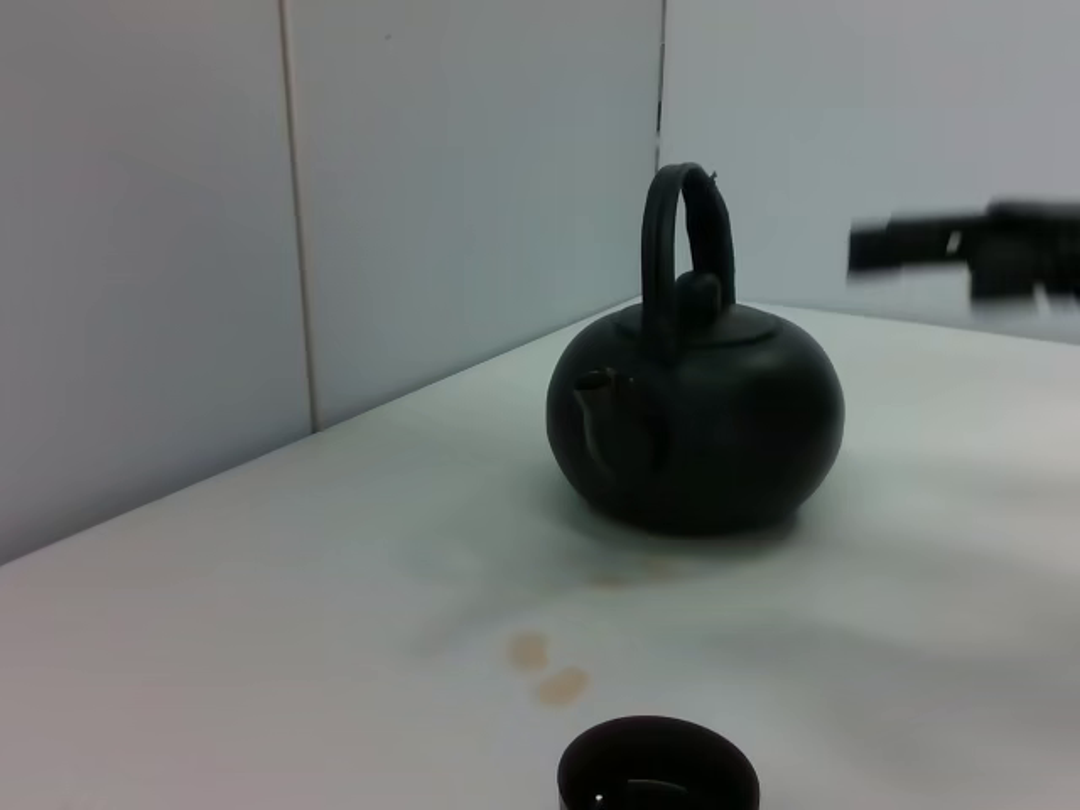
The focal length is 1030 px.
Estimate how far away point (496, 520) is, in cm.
47.0
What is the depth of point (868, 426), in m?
0.579
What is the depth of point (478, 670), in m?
0.358
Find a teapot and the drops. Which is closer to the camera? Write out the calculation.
Teapot: pixel (696, 414), depth: about 39.8 cm
Drops: pixel (557, 684), depth: about 35.0 cm
Comparison: 35.0 < 39.8
Closer: drops
